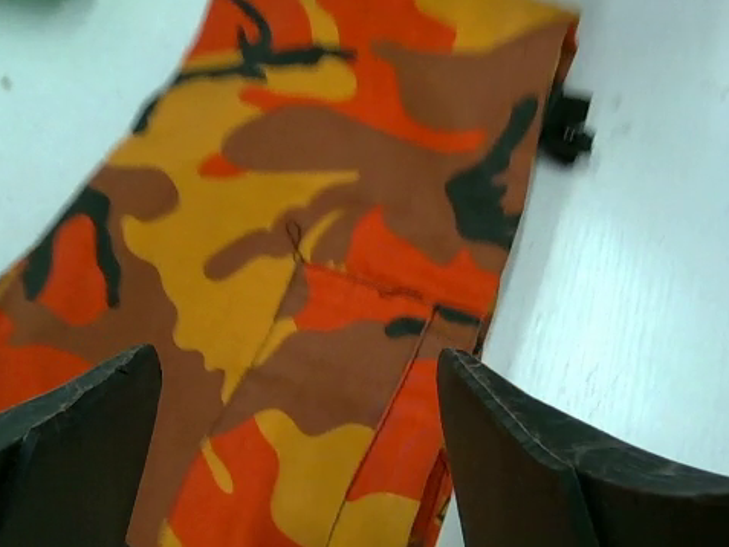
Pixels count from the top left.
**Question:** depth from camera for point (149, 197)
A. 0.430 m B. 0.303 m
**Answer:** B.

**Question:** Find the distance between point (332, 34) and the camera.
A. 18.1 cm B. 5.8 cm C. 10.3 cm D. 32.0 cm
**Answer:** D.

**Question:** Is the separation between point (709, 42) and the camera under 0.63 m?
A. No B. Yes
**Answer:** B.

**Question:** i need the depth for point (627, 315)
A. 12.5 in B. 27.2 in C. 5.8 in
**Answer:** A.

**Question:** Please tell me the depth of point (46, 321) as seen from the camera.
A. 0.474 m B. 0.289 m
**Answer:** B.

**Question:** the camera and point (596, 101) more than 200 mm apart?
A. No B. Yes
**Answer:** B.

